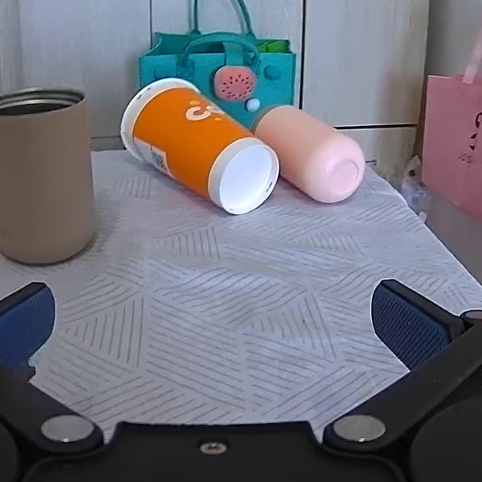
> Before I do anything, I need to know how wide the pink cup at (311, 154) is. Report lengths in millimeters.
58 millimeters, roughly.
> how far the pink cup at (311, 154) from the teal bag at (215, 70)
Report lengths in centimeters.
I get 54.0 centimeters.
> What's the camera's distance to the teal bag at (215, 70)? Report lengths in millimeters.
Around 892 millimeters.
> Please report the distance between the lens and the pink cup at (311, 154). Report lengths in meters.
0.387 meters, roughly.
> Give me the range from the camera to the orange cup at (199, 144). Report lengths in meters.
Roughly 0.381 meters.
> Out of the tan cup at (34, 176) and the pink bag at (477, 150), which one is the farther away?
My answer is the pink bag.
